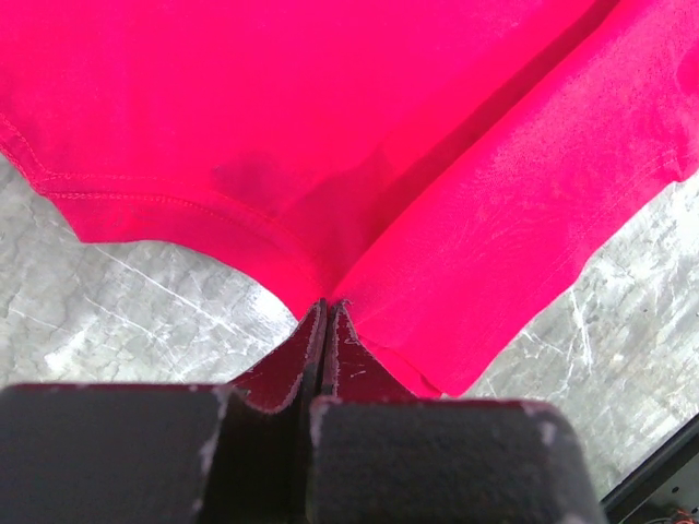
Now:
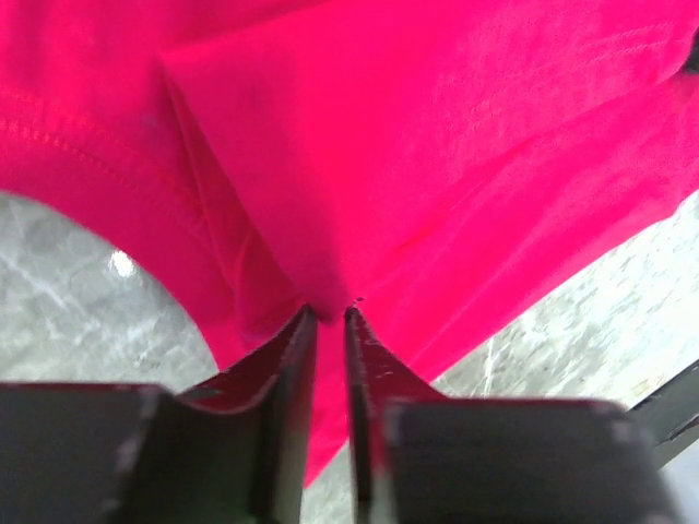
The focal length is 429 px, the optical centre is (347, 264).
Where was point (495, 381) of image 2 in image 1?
[591, 331]
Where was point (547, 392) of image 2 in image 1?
[658, 332]
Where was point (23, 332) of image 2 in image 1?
[214, 351]
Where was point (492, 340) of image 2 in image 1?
[571, 293]
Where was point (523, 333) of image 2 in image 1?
[605, 281]
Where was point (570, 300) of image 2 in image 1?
[647, 240]
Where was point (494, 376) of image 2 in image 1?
[588, 326]
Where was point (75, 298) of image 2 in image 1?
[238, 323]
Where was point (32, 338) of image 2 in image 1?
[219, 355]
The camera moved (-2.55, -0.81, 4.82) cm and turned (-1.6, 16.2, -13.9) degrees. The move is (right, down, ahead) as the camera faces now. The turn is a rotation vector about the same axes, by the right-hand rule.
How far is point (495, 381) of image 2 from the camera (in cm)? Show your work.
In image 1: (591, 331)
Lens distortion: small
With the camera's turn undone = (591, 331) rotated by (1.6, -16.2, 13.9) degrees = (431, 350)
Parallax in x = 431 - 495 = -64 px
Pixels from centre = 431 - 347 = 84 px
Depth = (focal length * move right - pixels from centre * move ahead) / parallax = (429 * (-2.55) - 84 * 4.82) / (-64) = (-1093.95 - 404.88) / (-64) = -1498.83 / (-64) = 23.4 cm
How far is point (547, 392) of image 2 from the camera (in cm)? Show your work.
In image 1: (658, 332)
Lens distortion: small
With the camera's turn undone = (658, 332) rotated by (1.6, -16.2, 13.9) degrees = (481, 361)
Parallax in x = 481 - 547 = -66 px
Pixels from centre = 481 - 347 = 134 px
Depth = (focal length * move right - pixels from centre * move ahead) / parallax = (429 * (-2.55) - 134 * 4.82) / (-66) = (-1093.95 - 645.88) / (-66) = -1739.83 / (-66) = 26.4 cm
